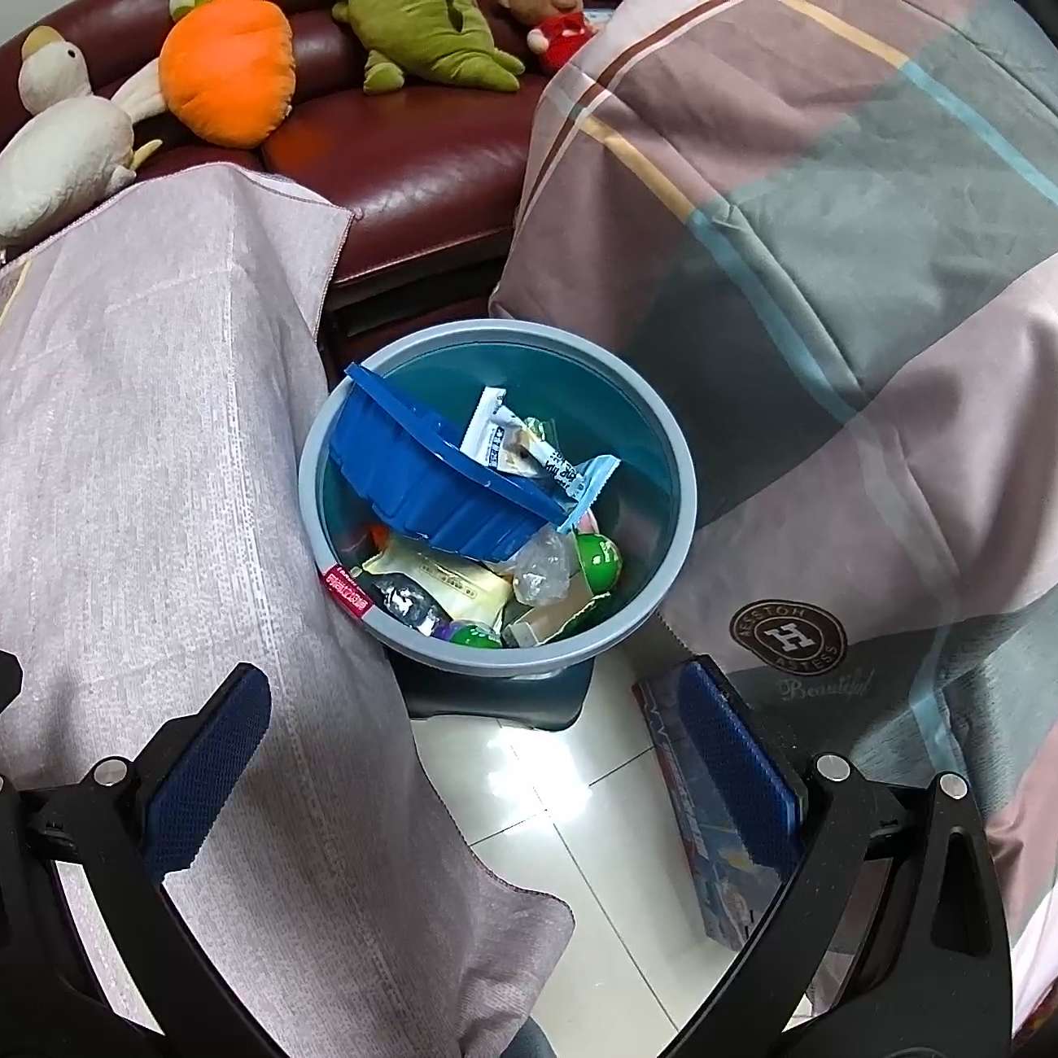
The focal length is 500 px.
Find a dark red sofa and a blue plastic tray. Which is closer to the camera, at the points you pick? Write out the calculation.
Dark red sofa: at (417, 180), depth ≈ 47.3 cm
Blue plastic tray: at (433, 481), depth ≈ 23.6 cm
Comparison: 23.6 < 47.3
Closer: blue plastic tray
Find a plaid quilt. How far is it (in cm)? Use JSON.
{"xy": [848, 326], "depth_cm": 17.6}
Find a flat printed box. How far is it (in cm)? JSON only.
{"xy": [710, 847], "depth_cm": 47.4}
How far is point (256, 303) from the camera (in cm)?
28.3
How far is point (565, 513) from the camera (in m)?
0.345
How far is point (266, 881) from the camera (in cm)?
13.7
